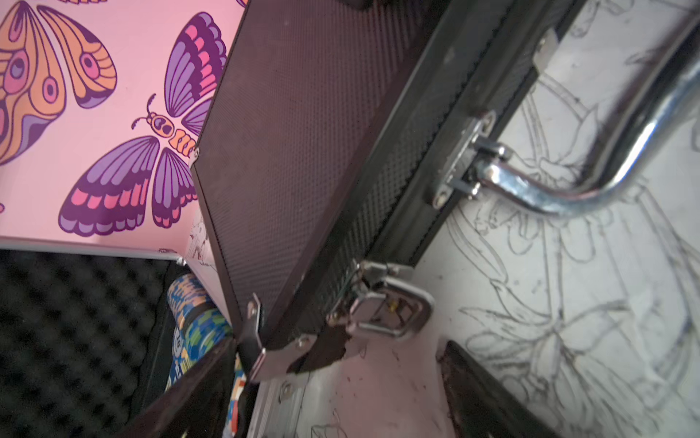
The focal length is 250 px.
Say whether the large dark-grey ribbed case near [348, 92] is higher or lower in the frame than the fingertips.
higher
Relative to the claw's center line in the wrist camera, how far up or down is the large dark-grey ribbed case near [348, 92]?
up by 3 inches
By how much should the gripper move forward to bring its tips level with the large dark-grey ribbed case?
about 1 inch
